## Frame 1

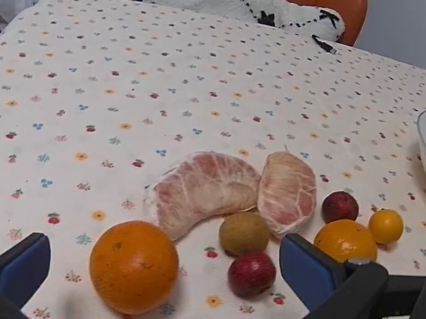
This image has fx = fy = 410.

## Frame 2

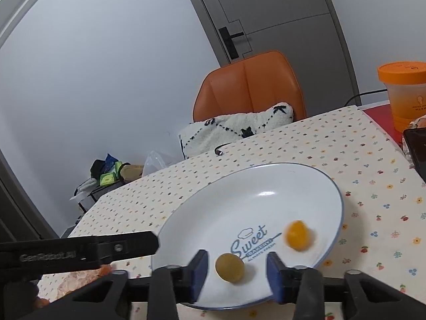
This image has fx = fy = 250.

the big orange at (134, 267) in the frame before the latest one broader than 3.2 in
No
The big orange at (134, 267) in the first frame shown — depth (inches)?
That's 6.5 in.
